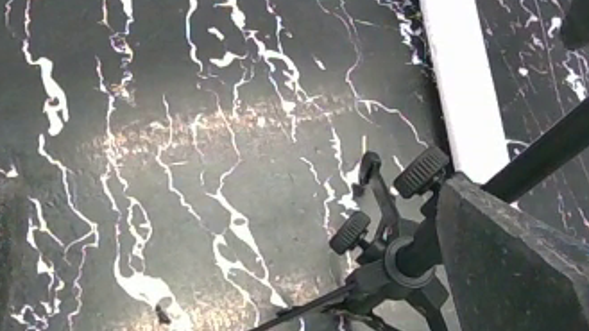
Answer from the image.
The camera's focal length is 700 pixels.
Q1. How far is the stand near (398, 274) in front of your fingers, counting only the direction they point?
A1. about 54 millimeters

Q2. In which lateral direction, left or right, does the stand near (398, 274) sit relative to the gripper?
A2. right

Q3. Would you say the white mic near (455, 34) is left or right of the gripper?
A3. right

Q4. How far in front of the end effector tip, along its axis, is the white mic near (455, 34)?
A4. about 241 millimeters

